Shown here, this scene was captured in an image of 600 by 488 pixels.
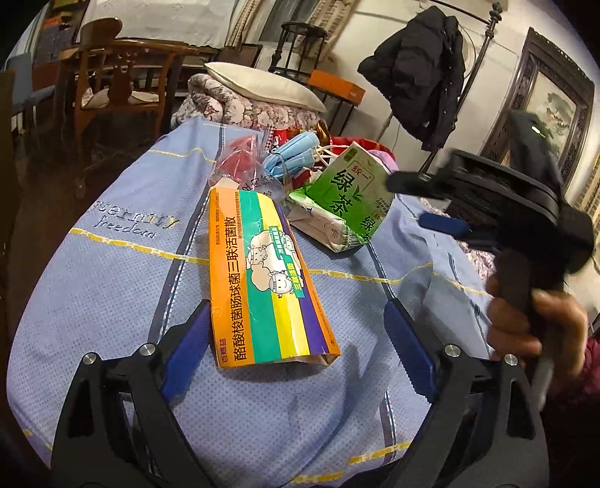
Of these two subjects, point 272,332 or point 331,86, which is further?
point 331,86

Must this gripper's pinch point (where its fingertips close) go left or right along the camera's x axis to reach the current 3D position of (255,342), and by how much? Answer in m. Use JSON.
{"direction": "left", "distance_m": 0.020}

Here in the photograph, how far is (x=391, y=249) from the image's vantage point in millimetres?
240

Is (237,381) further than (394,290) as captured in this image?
No

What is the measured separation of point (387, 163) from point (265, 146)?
0.58 meters

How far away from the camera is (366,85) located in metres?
1.42

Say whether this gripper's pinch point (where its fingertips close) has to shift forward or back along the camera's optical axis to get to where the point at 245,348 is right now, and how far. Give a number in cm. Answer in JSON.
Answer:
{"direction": "back", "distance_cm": 3.7}

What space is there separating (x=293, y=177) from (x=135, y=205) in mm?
162

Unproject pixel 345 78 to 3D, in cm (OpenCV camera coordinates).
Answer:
(35.5, -130.3, 150.6)

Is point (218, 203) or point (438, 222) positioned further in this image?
point (438, 222)

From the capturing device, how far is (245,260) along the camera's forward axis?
0.384ft

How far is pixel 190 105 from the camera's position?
0.91 metres

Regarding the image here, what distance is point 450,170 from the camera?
0.11 meters

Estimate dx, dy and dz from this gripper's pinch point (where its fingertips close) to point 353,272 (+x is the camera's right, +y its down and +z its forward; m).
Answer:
(0.044, -0.008, 0.060)

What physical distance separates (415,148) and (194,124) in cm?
141.2

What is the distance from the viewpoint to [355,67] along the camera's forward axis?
142.1cm

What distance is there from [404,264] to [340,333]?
0.407 feet

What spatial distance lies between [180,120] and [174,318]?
3.833 feet

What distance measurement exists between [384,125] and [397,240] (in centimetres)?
133.2

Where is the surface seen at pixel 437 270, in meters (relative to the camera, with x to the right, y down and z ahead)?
(0.164, 0.036, 0.241)

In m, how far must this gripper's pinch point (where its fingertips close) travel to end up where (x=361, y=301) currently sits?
0.06

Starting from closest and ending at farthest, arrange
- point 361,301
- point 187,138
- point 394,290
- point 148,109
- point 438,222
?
point 361,301
point 394,290
point 438,222
point 187,138
point 148,109

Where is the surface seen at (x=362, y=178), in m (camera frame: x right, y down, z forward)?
(0.060, -0.061, 0.218)

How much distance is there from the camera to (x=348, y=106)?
5.004ft

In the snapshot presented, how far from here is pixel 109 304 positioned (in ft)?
0.30

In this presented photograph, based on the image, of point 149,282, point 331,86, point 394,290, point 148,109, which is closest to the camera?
point 149,282

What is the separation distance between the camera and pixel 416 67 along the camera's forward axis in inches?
24.36
